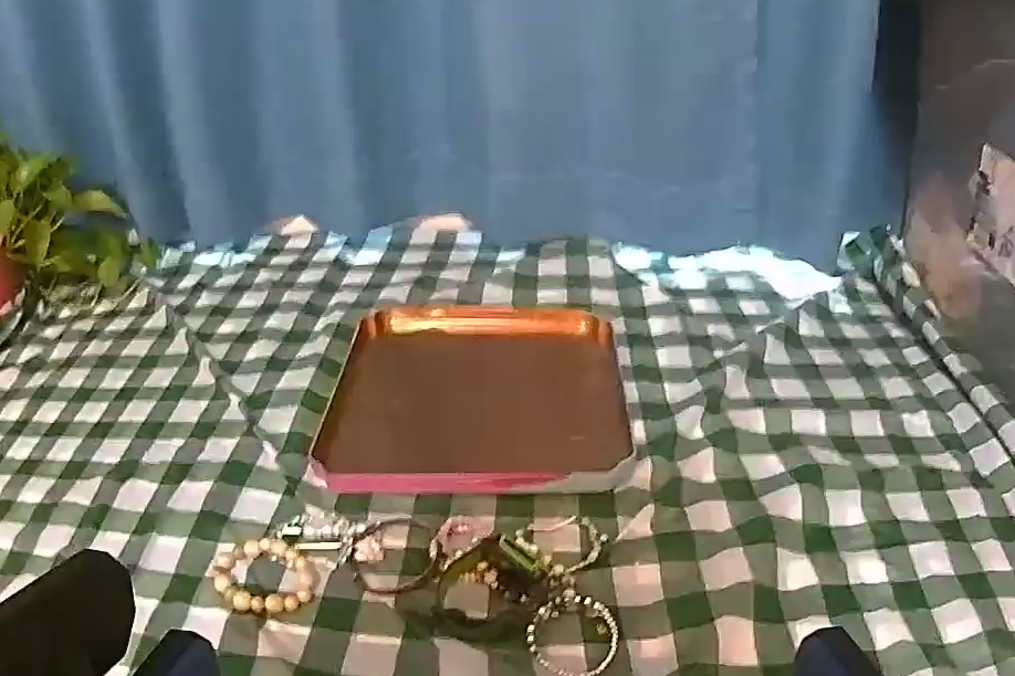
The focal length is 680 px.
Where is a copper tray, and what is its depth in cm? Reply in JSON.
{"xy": [451, 400], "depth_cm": 58.9}
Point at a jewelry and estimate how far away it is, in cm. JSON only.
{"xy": [230, 560], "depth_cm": 44.0}
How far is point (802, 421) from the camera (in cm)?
55.3
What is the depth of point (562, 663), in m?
0.384
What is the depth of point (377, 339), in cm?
66.7
